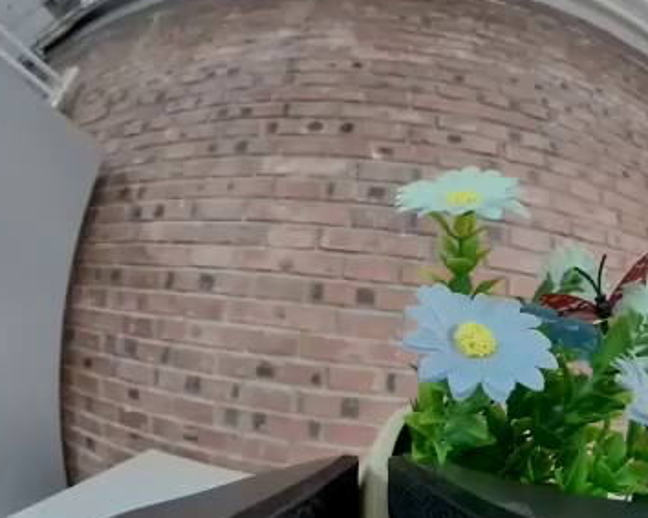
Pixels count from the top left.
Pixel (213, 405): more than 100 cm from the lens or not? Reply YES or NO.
NO
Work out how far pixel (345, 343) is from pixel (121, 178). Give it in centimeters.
approx 79.7 cm
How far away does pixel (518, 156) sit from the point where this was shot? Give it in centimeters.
Pixel (518, 156) sits about 60.7 cm away.
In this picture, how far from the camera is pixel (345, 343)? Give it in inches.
Maybe 21.4 in.
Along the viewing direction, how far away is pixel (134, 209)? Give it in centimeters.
Pixel (134, 209) sits about 71.6 cm away.
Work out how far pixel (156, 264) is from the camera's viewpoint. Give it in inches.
It's about 25.9 in away.
